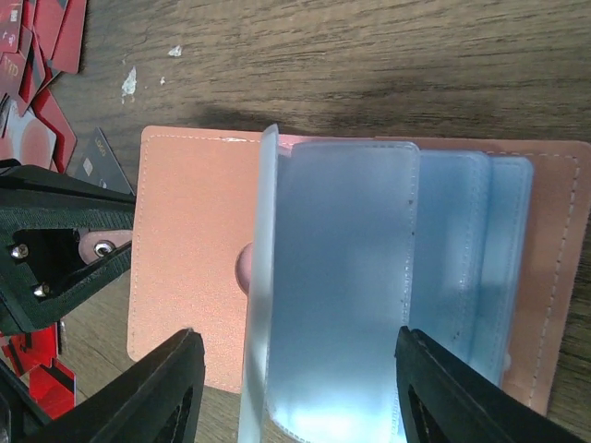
Comparing the spot at pixel (x=507, y=98) and the spot at pixel (x=282, y=31), the smaller distance from the camera belongs to the spot at pixel (x=507, y=98).
From the lens, the spot at pixel (x=348, y=230) is about 10.0 cm away.
Given the spot at pixel (x=247, y=212) and the spot at pixel (x=486, y=186), the farther one from the lens is the spot at pixel (x=247, y=212).
Of the spot at pixel (x=84, y=22) and the spot at pixel (x=147, y=130), the one sitting further away is the spot at pixel (x=84, y=22).
